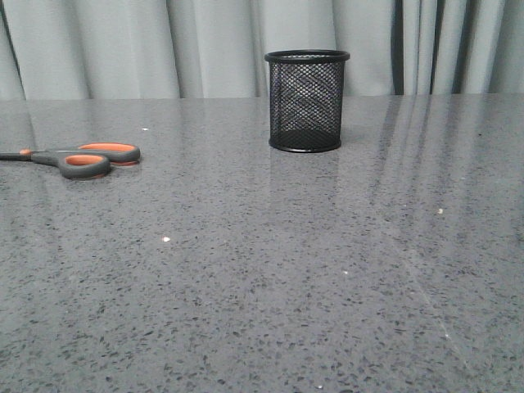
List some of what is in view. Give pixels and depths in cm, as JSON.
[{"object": "grey curtain", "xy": [101, 48], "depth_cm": 71.5}]
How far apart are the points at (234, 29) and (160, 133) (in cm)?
21.9
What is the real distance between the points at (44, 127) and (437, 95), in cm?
70.7
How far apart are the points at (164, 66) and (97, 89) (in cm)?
14.9
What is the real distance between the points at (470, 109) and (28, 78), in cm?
77.7
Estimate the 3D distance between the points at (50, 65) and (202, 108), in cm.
26.2
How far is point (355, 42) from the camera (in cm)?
71.7
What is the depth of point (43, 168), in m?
0.397
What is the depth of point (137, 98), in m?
0.738
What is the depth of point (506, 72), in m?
0.753
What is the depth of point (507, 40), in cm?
74.3
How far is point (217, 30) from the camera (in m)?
0.660
